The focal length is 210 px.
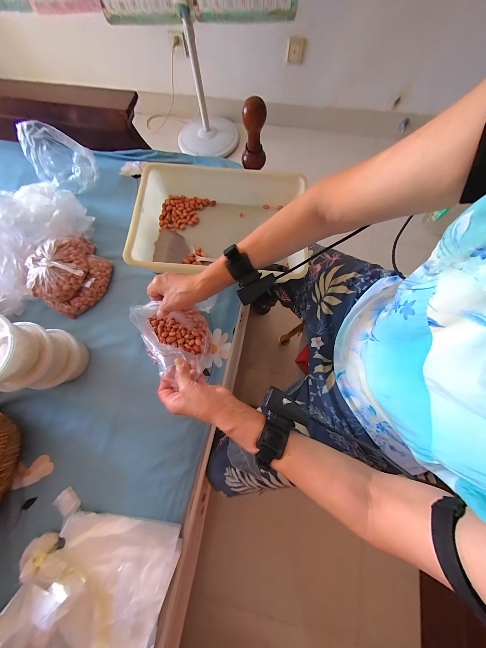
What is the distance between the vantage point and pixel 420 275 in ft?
0.840

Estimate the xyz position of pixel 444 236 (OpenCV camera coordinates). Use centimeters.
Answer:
(18.4, -8.0, 19.6)

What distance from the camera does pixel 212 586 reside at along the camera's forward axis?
40.82 inches

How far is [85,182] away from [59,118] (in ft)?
0.721

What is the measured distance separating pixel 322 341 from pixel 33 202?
71.9cm

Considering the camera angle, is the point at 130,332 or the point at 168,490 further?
the point at 130,332

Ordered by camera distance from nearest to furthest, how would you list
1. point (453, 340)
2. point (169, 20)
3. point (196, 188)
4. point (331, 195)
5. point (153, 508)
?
point (453, 340)
point (331, 195)
point (153, 508)
point (196, 188)
point (169, 20)

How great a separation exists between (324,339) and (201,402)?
0.298 meters

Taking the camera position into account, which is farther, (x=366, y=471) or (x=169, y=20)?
(x=169, y=20)

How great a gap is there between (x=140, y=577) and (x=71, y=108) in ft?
3.328

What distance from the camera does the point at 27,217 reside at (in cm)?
48.5

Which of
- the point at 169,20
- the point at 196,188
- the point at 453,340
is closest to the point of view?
the point at 453,340

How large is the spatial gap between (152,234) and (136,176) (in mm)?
226

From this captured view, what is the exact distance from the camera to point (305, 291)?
1.723ft

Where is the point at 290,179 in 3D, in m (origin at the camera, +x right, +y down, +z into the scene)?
(0.111, -0.342, 0.507)

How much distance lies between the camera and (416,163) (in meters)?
0.186

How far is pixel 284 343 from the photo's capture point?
3.250 ft

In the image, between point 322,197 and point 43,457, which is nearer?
point 322,197

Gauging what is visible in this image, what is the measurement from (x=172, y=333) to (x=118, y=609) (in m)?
0.443

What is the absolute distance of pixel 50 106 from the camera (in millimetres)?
559

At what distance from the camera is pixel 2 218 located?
473 millimetres

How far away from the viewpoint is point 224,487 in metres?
0.417

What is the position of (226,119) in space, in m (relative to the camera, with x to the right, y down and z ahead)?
(-0.110, -1.354, 1.423)
